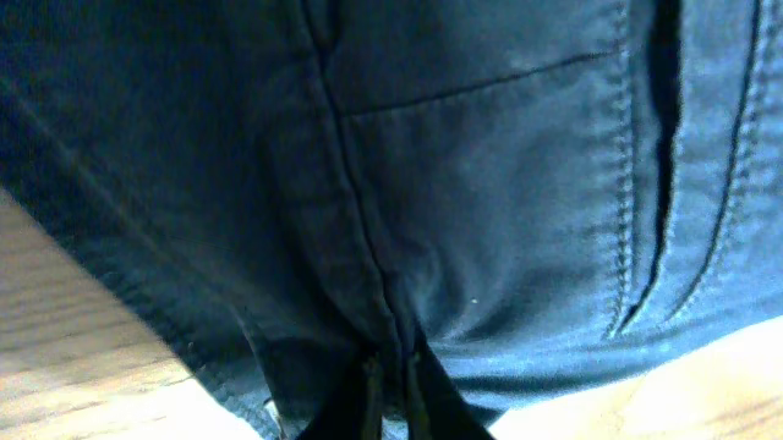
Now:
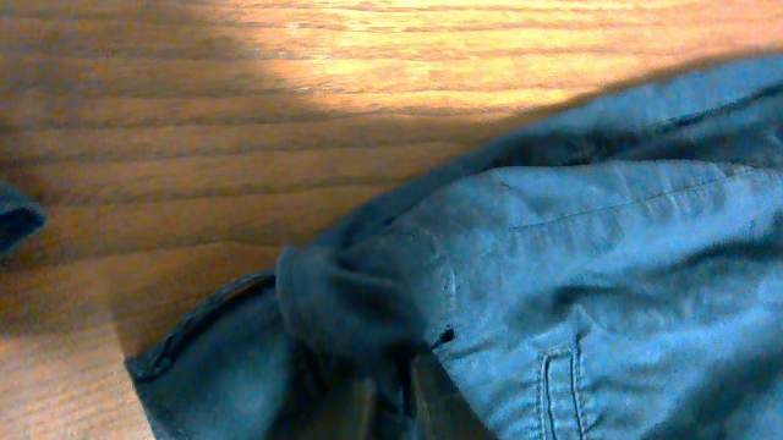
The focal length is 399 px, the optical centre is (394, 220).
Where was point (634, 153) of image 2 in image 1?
out of view
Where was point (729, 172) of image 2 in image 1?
out of view
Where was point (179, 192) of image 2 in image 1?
out of view
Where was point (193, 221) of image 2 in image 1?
out of view
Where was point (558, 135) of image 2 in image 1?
out of view
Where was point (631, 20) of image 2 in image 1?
out of view
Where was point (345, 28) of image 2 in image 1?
out of view
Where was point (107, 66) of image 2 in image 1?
out of view
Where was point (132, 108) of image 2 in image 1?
out of view
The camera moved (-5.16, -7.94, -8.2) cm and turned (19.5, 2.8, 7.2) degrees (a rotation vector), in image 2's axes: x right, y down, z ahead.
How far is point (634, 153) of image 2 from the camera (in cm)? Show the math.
Match in image 1: out of view, so can't triangulate
Depth by eye ≈ 20.7 cm
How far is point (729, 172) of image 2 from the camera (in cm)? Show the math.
Match in image 1: out of view, so can't triangulate
Depth by eye ≈ 21.3 cm
